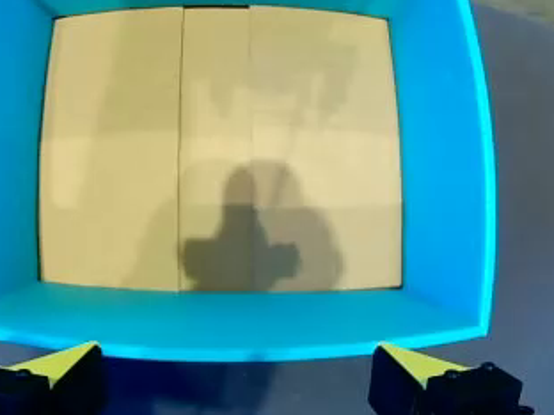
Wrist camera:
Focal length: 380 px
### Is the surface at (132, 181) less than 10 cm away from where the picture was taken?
no

